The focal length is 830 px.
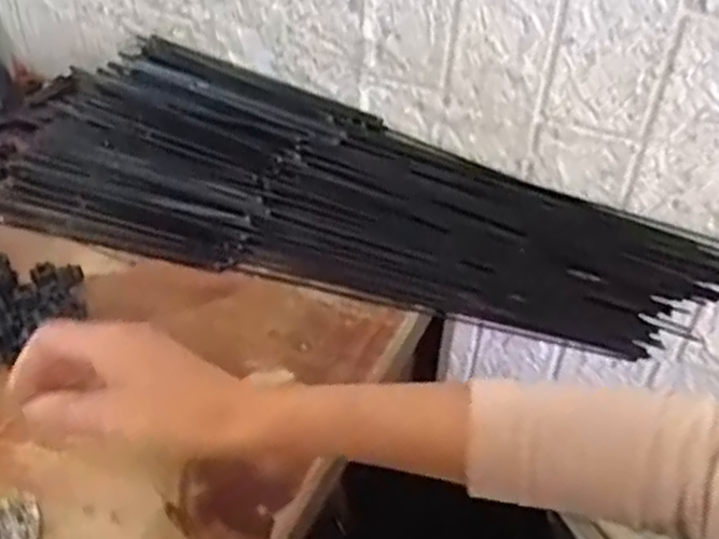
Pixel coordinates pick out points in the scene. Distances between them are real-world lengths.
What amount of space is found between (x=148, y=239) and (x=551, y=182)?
0.317 m

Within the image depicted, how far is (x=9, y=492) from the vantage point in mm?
472

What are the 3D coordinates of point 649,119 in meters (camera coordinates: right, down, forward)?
(0.202, -0.105, 0.590)

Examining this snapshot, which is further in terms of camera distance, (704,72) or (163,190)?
(163,190)

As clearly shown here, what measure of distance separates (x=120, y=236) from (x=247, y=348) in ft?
0.494

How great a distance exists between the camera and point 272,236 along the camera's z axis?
64.2 centimetres

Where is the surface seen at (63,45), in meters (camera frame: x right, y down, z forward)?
(-0.288, -0.218, 0.796)

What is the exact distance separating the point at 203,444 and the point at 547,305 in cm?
29.0

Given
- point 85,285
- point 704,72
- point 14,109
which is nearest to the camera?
point 704,72

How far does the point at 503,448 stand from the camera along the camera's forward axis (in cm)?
40.8

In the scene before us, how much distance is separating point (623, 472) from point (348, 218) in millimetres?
318

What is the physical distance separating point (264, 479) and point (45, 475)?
0.131m

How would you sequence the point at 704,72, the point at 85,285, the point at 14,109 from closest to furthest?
1. the point at 704,72
2. the point at 85,285
3. the point at 14,109

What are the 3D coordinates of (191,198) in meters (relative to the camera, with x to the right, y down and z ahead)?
(-0.135, -0.056, 0.659)

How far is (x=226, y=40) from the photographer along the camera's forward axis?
708 millimetres

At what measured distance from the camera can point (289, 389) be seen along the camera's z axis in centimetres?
42.5

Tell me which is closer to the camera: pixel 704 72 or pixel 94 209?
pixel 704 72

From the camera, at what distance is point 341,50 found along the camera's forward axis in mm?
668

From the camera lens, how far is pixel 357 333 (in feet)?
1.916

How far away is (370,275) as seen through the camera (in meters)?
0.627

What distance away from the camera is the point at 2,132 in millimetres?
739

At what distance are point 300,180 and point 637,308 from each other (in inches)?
10.73
